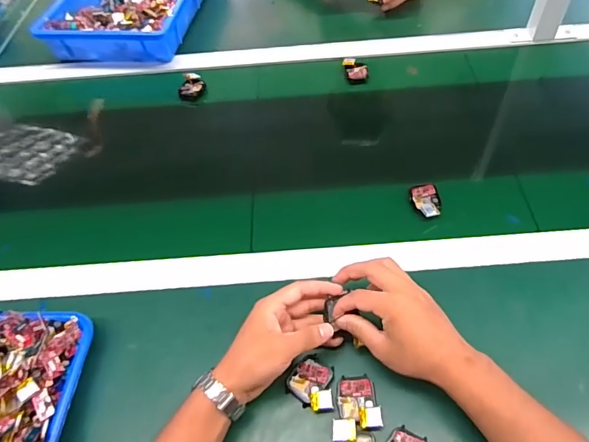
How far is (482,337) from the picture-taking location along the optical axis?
47.4 cm

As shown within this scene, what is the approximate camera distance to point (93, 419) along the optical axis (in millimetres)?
465

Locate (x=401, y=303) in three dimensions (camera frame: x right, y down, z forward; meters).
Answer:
(0.099, 0.076, 0.392)

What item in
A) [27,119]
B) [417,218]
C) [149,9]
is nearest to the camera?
[417,218]

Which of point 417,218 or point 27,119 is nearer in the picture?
point 417,218

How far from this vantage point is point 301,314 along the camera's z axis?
0.46m

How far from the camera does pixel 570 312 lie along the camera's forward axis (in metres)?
0.46

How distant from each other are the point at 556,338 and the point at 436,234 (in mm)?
182

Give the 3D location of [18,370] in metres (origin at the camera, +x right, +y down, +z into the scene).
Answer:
(-0.276, 0.151, 0.462)

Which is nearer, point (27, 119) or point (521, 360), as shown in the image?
point (521, 360)

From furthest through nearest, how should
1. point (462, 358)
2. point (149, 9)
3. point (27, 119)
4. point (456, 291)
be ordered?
1. point (27, 119)
2. point (149, 9)
3. point (456, 291)
4. point (462, 358)

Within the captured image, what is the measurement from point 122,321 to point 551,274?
49.2 cm

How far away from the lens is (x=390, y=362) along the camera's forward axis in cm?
39.8

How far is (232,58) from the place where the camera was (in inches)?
31.60

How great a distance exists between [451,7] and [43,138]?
40.22 inches

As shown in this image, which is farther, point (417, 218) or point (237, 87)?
point (237, 87)

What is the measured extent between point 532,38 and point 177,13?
62.0cm

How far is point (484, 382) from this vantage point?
0.36 m

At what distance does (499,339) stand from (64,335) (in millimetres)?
465

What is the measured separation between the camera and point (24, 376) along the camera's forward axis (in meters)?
0.46

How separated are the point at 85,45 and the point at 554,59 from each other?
83.7 cm

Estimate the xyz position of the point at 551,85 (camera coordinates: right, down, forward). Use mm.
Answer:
(487, -255, 797)

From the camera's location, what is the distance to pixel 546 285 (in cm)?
47.8
